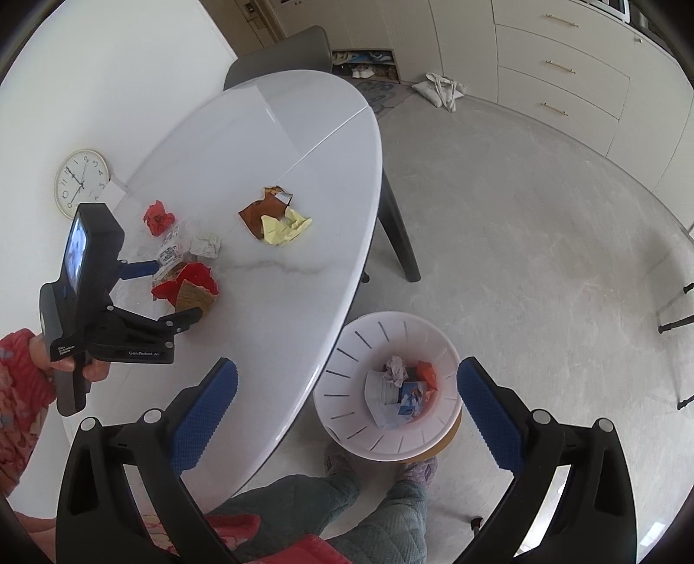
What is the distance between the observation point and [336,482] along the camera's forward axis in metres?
0.670

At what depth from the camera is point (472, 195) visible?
1.071 meters

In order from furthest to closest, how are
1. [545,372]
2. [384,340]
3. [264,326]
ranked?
[545,372] → [384,340] → [264,326]

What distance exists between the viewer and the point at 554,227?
2.907ft

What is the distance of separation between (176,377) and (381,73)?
7.876 feet

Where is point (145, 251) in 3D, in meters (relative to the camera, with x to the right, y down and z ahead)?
(-0.326, -0.055, 0.341)

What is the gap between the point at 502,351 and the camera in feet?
2.616

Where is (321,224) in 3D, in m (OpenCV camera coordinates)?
(-0.027, -0.064, 0.279)

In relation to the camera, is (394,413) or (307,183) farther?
(394,413)

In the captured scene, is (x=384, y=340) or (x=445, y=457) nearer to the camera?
(x=384, y=340)

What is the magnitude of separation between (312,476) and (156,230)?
933 mm

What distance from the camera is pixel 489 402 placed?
0.251 ft

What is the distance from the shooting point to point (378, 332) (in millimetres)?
510

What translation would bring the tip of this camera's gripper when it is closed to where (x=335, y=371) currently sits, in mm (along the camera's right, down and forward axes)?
(-22, 126, 358)

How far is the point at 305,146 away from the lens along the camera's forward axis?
351 mm

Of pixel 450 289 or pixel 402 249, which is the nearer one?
pixel 402 249

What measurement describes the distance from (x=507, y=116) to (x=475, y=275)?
1178 mm

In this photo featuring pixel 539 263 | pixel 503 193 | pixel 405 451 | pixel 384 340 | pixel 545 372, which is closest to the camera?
pixel 405 451

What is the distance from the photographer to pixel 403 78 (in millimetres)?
1560

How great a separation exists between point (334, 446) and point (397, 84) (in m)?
2.349

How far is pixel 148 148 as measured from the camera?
2.222ft

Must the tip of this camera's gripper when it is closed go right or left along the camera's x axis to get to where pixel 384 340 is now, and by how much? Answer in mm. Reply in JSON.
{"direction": "right", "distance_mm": 78}

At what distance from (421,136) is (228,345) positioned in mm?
1508

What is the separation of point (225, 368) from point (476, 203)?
120.6 centimetres

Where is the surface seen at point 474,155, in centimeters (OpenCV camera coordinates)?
(66.4, -67.0, 115.3)

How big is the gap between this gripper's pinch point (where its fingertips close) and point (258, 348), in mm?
146

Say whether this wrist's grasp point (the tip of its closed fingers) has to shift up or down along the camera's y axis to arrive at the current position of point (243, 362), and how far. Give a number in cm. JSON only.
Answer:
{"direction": "down", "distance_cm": 4.0}
